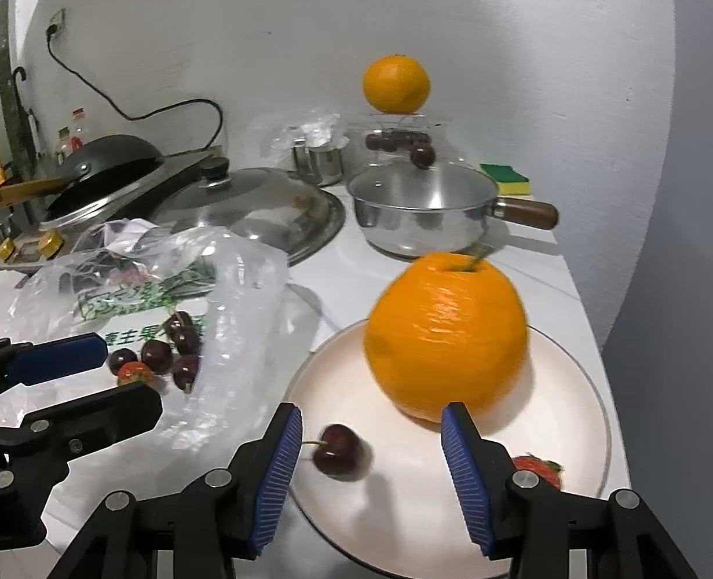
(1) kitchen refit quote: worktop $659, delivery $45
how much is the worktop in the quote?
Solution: $659
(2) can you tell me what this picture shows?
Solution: a black gripper over a kitchen counter with fruit on a plate, more fruit on a plastic bag, and some cookware behind.
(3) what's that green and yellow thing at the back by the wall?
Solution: a kitchen sponge
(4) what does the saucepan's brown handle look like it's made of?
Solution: wood
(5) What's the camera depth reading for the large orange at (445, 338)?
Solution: 15.6 cm.
